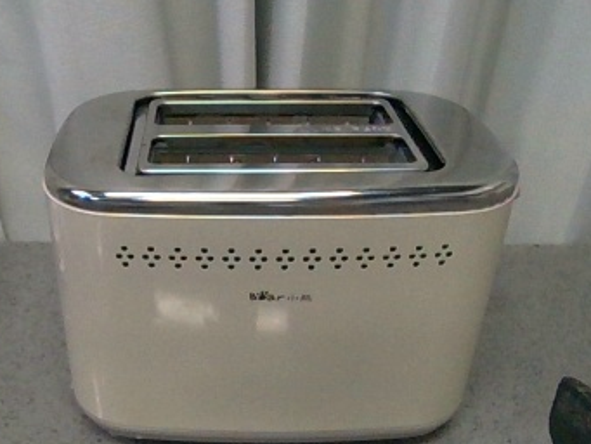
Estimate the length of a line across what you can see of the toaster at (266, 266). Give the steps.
Actual size ≈ 22.9 cm
Endpoints: (58, 266), (496, 266)
Size in pixels = 496 - 58 = 438 px
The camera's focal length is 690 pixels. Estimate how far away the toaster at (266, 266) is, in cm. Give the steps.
Depth = focal length × actual size / size in pixels = 690 × 22.9 / 438 = 36.1 cm
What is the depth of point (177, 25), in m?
0.56
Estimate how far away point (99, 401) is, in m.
0.41
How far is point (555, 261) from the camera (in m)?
0.61
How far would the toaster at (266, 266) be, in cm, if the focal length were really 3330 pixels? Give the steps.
Depth = focal length × actual size / size in pixels = 3330 × 22.9 / 438 = 174.1 cm
